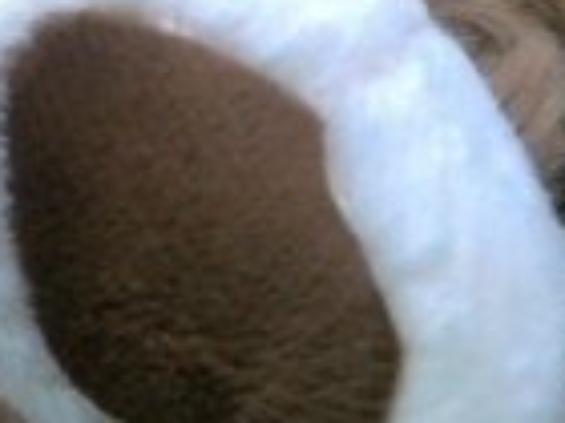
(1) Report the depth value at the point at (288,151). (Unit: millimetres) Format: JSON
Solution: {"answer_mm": 75}
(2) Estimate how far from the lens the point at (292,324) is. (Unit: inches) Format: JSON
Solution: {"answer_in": 2.9}
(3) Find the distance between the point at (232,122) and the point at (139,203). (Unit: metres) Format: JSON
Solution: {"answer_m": 0.010}
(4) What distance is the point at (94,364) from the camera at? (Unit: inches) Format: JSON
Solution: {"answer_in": 2.9}
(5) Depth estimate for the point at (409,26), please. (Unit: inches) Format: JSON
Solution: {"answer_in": 3.1}
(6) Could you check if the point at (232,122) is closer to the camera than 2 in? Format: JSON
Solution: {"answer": false}
